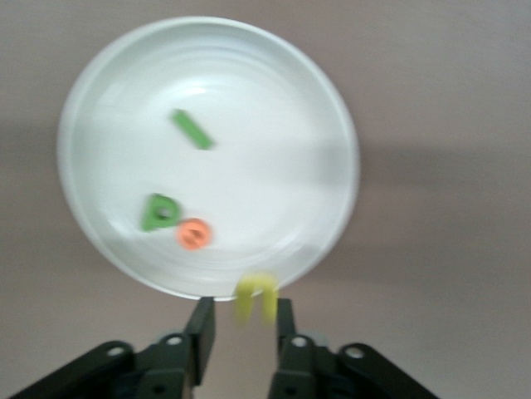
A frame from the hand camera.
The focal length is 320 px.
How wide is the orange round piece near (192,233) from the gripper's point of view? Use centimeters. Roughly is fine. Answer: approx. 3 cm
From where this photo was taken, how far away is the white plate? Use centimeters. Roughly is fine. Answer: approx. 23 cm
